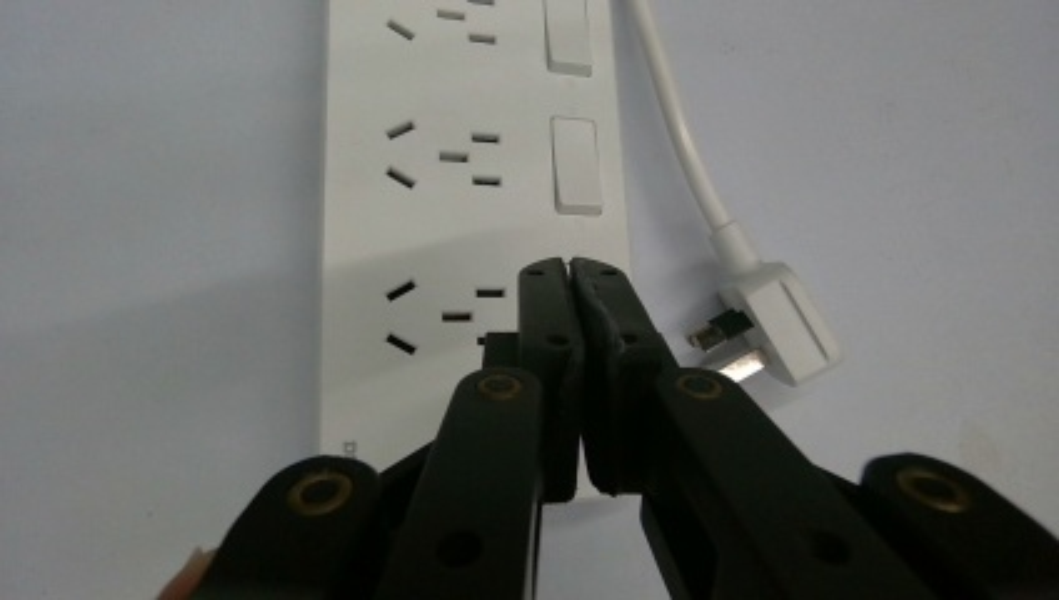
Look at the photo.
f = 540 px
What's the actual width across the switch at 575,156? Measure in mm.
13 millimeters

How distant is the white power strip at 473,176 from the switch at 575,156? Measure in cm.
3 centimeters

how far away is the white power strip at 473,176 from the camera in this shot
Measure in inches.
6 inches

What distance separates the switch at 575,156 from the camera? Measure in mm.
156 millimeters

